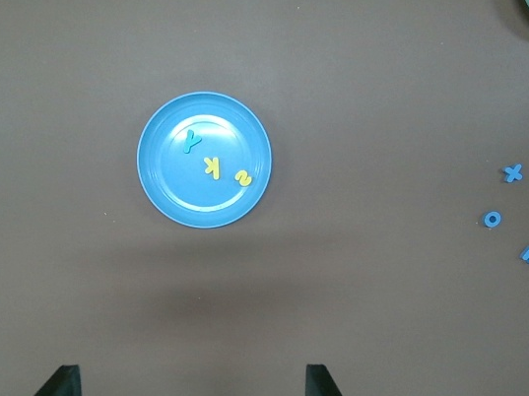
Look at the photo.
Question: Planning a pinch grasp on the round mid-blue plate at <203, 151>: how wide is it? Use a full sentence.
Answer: The real width of the round mid-blue plate at <203, 151> is roughly 19.8 centimeters.

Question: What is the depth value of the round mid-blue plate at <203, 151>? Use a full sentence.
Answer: The round mid-blue plate at <203, 151> lies at roughly 57.3 centimeters from the camera.

